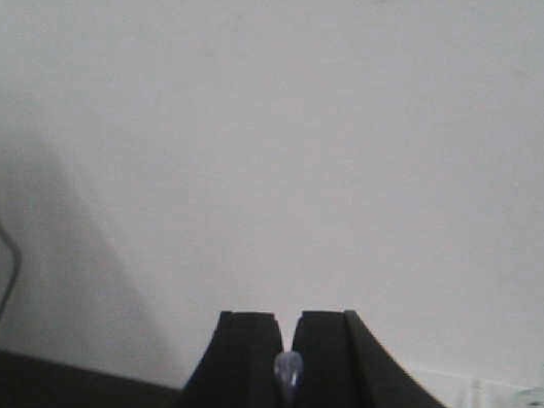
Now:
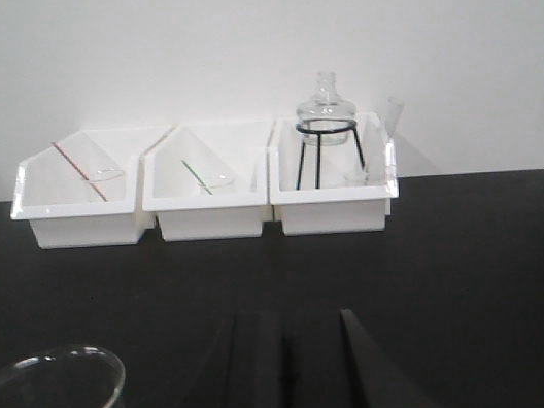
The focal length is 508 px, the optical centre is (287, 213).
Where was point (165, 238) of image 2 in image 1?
out of view
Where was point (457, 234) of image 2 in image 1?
out of view
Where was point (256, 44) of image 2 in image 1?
[469, 301]
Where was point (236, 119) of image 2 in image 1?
[434, 371]
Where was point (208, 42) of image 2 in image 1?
[417, 290]
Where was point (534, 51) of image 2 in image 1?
out of view
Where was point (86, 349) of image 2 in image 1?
out of view
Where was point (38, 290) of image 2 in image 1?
out of view
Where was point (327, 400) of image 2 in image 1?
on the gripper
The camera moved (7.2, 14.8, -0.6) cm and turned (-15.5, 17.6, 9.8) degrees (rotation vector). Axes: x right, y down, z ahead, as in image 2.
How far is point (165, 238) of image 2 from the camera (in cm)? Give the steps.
Same point in image 1: out of view, so can't triangulate
Depth ≈ 65.5 cm
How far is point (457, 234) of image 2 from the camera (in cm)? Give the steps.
Same point in image 1: out of view, so can't triangulate
Depth ≈ 61.1 cm
